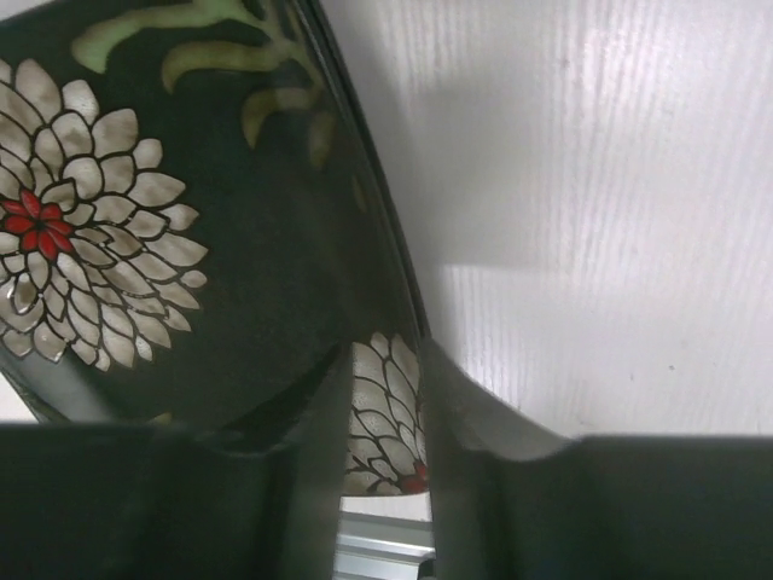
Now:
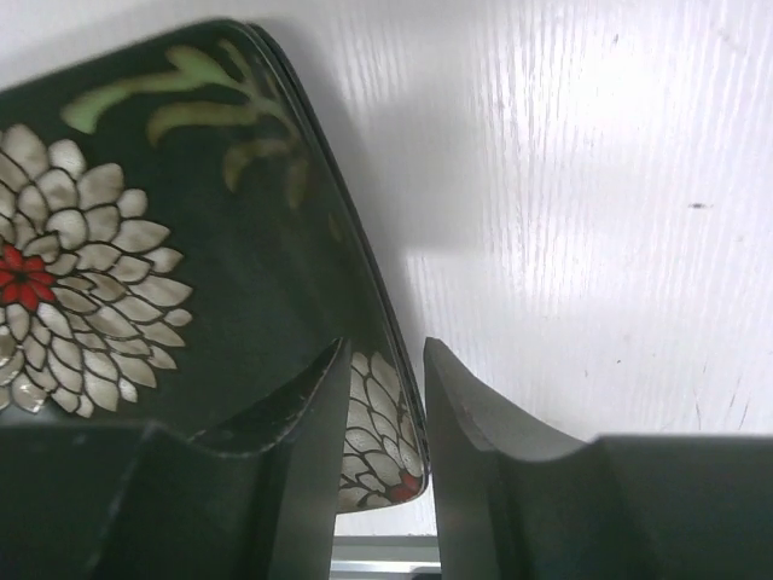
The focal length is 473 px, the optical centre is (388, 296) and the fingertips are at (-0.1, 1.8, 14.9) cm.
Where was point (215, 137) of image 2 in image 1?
[233, 82]
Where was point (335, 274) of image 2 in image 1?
[358, 248]
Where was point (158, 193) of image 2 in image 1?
[174, 144]
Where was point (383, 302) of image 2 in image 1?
[410, 283]
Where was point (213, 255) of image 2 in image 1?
[229, 215]
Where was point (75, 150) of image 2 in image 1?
[88, 92]
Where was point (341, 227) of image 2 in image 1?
[366, 194]
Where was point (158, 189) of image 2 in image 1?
[174, 138]
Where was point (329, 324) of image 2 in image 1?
[348, 300]
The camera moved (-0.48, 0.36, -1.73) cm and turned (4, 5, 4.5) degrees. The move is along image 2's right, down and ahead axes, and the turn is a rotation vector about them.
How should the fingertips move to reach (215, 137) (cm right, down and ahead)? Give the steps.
In image 1: (233, 82)
Lens distortion: small
Without the rotation = (233, 82) rotated by (-4, -5, -4.5) degrees = (176, 128)
Shift in x = 176 - 215 = -39 px
Pixels from centre = 176 - 388 = -212 px
Depth = (focal length * move right - pixels from centre * move ahead) / shift = (473 * (-0.48) - (-212) * (-1.73)) / (-39) = (-227.04 - 366.76) / (-39) = -593.8 / (-39) = 15.2 cm
Right of the camera = (x - centre x) * depth / focal length = (215 - 388) * 15.2 / 473 = -5.6 cm
Down from the camera = (y - centre y) * depth / focal length = (137 - 296) * 15.2 / 473 = -5.1 cm
From the fingertips = (right, down, depth) - fingertips = (-5.6, -5.1, 15.2) - (-0.1, 1.8, 14.9) = (-5.5, -6.9, 0.3) cm
Would closing now pinch that exact spot? no
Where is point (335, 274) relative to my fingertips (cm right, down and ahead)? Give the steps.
In image 1: (358, 248)
Lens distortion: small
Without the rotation = (358, 248) rotated by (-4, -5, -4.5) degrees = (314, 285)
Shift in x = 314 - 335 = -21 px
Pixels from centre = 314 - 388 = -74 px
Depth = (focal length * move right - pixels from centre * move ahead) / shift = (473 * (-0.48) - (-74) * (-1.73)) / (-21) = (-227.04 - 128.02) / (-21) = -355.06 / (-21) = 16.9 cm
Right of the camera = (x - centre x) * depth / focal length = (335 - 388) * 16.9 / 473 = -1.9 cm
Down from the camera = (y - centre y) * depth / focal length = (274 - 296) * 16.9 / 473 = -0.8 cm
From the fingertips = (right, down, depth) - fingertips = (-1.9, -0.8, 16.9) - (-0.1, 1.8, 14.9) = (-1.8, -2.6, 2.0) cm
Would closing now pinch that exact spot? no
